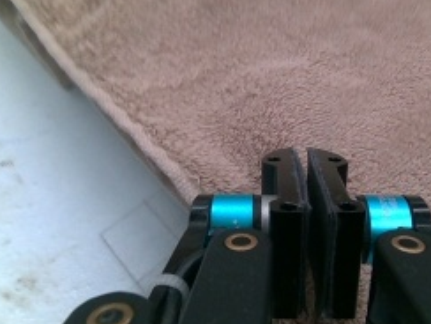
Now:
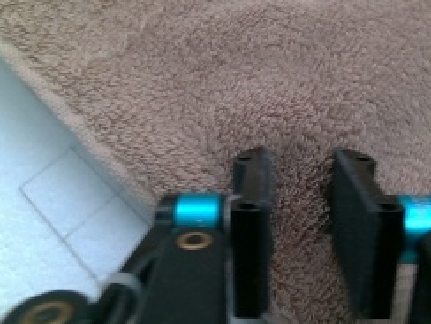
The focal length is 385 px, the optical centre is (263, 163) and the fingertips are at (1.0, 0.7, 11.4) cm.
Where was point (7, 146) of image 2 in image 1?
[90, 196]
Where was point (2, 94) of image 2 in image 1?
[86, 150]
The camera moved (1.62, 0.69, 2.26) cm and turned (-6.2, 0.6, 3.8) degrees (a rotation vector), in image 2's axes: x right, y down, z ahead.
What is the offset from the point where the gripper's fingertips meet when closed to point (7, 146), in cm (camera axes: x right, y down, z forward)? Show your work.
In image 1: (90, 196)
Lens distortion: small
With the camera's turn undone = (90, 196) rotated by (6.2, -0.6, -3.8) degrees = (87, 166)
Disparity in x = 87 − 7 = 80 px
Pixels from centre = 87 − 263 = -176 px
Depth = (focal length × move right − pixels from centre × move ahead) ÷ disparity = (385 × 1.62 − (-176) × 2.26) ÷ 80 = (623.7 − (-397.76)) ÷ 80 = 1021.46 ÷ 80 = 12.8 cm
Right of the camera = (x − centre x) × depth ÷ focal length = (7 − 263) × 12.8 ÷ 385 = -8.5 cm
Down from the camera = (y − centre y) × depth ÷ focal length = (146 − 163) × 12.8 ÷ 385 = -0.6 cm
Offset = (right, down, depth) − fingertips = (-8.5, -0.6, 12.8) − (1.0, 0.7, 11.4) = (-9.5, -1.3, 1.4) cm
Between the fingers? no
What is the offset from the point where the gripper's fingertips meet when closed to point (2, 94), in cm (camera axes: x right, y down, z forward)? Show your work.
In image 1: (86, 150)
Lens distortion: small
With the camera's turn undone = (86, 150) rotated by (6.2, -0.6, -3.8) degrees = (78, 120)
Disparity in x = 78 − 2 = 76 px
Pixels from centre = 78 − 263 = -185 px
Depth = (focal length × move right − pixels from centre × move ahead) ÷ disparity = (385 × 1.62 − (-185) × 2.26) ÷ 76 = (623.7 − (-418.1)) ÷ 76 = 1041.8 ÷ 76 = 13.7 cm
Right of the camera = (x − centre x) × depth ÷ focal length = (2 − 263) × 13.7 ÷ 385 = -9.3 cm
Down from the camera = (y − centre y) × depth ÷ focal length = (94 − 163) × 13.7 ÷ 385 = -2.5 cm
Offset = (right, down, depth) − fingertips = (-9.3, -2.5, 13.7) − (1.0, 0.7, 11.4) = (-10.3, -3.2, 2.3) cm
Between the fingers? no
